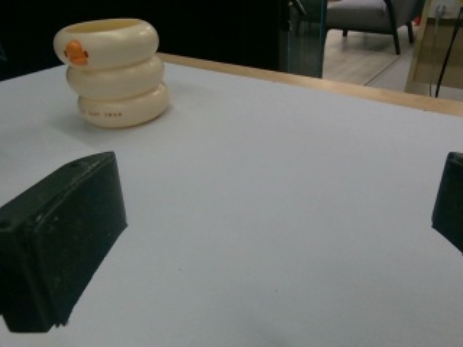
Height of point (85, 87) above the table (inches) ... 2.0
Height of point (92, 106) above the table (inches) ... 1.2
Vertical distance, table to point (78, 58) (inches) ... 3.2
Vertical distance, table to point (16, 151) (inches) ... 0.0
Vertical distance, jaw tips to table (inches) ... 3.3
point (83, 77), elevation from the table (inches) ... 2.4
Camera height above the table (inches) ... 6.0
